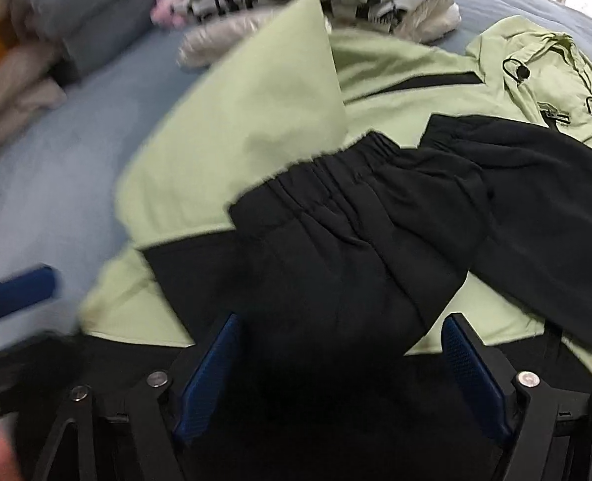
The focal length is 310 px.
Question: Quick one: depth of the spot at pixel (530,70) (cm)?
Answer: 26.8 centimetres

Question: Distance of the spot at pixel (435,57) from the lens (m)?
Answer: 0.288 metres

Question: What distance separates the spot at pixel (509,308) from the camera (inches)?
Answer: 7.1 inches

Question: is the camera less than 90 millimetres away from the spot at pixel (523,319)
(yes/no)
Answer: no

